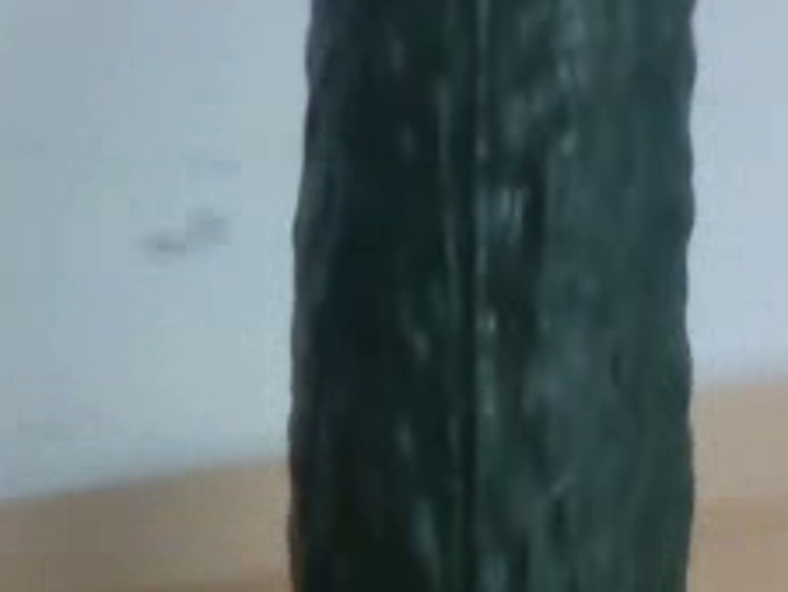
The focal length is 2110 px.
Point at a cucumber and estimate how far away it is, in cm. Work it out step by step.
Location: (492, 229)
Endpoints: (291, 481), (691, 485)
Apparent size = √((691 - 291)² + (485 - 481)²) = 400 px
Real size ≈ 3.0 cm
Distance from the camera = focal length · real size / apparent size = 2110 · 3.0 / 400 = 15.8 cm
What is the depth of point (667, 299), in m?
0.16
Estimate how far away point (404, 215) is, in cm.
15.7
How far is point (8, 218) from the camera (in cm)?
36.7
